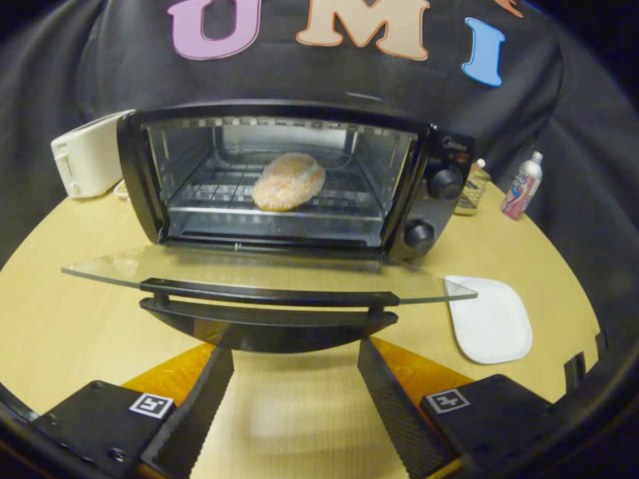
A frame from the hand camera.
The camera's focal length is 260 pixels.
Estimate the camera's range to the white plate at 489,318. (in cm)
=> 25cm
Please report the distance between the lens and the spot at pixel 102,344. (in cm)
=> 17cm
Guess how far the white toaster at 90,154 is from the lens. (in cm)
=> 29cm
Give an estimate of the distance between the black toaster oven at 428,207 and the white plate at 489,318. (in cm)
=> 18cm
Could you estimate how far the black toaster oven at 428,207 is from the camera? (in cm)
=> 24cm
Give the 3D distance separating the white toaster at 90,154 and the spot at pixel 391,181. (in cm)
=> 49cm
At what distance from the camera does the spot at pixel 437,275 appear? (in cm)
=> 31cm
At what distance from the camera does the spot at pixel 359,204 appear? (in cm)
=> 30cm
